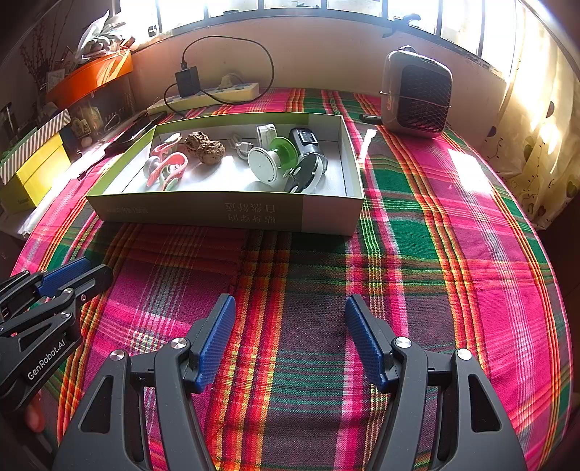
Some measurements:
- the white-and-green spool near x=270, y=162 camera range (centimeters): 16.9
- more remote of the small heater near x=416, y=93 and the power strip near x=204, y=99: power strip
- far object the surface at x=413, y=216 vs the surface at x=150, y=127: surface at x=150, y=127
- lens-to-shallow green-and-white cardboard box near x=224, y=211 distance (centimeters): 14.6
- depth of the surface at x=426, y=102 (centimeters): 22.4
